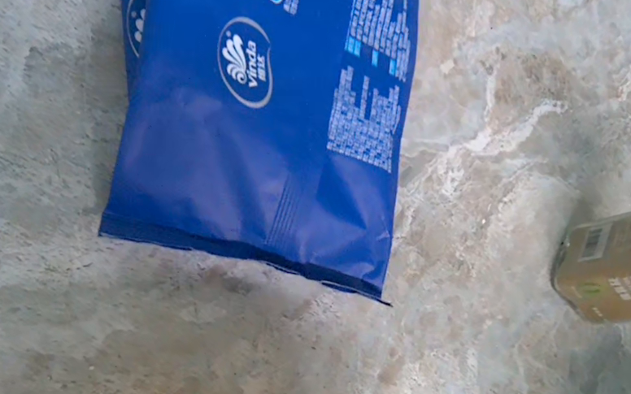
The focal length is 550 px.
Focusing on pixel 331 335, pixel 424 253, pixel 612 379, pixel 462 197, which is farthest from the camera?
pixel 612 379

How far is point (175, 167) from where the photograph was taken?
0.190 m

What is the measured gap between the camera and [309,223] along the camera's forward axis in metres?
0.209

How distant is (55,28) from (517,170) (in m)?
0.228

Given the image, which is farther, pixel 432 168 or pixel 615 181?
pixel 615 181

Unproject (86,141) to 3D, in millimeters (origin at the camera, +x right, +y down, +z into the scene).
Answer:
(-78, -16, 198)

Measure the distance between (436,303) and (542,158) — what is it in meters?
0.118

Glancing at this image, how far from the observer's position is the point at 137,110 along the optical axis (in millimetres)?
186

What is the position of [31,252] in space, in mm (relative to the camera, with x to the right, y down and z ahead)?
(-91, 18, 181)

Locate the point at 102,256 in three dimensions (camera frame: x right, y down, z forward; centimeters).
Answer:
(-7.2, 2.0, 19.1)

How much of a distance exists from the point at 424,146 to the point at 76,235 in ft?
0.536

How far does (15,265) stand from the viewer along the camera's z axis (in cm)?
17.8

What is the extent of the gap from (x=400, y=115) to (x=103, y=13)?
0.115 metres

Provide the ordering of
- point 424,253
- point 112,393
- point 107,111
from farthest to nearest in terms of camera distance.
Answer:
point 424,253 > point 107,111 > point 112,393

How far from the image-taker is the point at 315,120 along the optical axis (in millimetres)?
212

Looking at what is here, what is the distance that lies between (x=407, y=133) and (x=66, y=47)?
5.79 inches

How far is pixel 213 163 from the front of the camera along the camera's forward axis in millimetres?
194

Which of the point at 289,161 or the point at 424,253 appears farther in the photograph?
the point at 424,253

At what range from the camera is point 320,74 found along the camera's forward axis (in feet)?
0.709

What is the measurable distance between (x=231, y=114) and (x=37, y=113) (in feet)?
0.206

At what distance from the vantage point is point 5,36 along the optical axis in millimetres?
195

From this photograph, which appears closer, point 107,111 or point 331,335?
point 107,111

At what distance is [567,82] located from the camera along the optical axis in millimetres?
346
